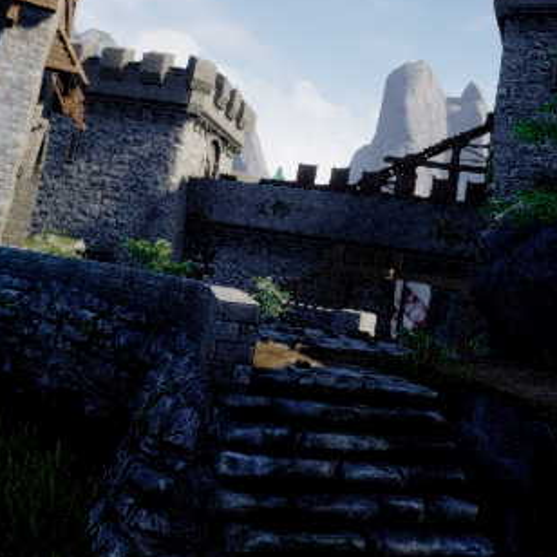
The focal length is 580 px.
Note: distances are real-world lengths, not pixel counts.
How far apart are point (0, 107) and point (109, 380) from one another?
24.9 ft

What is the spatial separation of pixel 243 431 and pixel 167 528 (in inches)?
38.3

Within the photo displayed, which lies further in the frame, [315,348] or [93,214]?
[93,214]

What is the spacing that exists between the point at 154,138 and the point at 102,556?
1234 inches

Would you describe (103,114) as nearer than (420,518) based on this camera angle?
No

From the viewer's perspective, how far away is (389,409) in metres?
6.04

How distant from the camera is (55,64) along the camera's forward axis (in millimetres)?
13728

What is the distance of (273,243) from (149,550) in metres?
28.9

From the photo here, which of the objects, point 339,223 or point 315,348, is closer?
point 315,348

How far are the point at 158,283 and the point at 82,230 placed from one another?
2762 cm

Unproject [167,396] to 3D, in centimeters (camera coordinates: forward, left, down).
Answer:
(602, 101, 106)

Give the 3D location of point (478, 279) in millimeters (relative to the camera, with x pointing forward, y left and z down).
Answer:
(10005, -3547, -5)

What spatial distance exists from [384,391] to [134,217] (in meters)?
30.2

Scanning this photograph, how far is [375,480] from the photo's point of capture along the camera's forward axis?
5347 mm

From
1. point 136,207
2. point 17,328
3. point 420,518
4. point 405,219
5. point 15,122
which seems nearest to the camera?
point 420,518

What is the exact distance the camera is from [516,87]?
26.7m

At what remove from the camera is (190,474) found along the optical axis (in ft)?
18.1

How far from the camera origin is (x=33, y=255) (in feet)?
36.6

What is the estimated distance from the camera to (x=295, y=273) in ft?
110

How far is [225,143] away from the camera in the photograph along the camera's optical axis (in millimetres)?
40641

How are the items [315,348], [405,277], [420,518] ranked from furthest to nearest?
[405,277] > [315,348] > [420,518]

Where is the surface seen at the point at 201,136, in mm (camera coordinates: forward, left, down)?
(36033, 4688, -8989)

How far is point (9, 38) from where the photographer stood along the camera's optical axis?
1318 cm
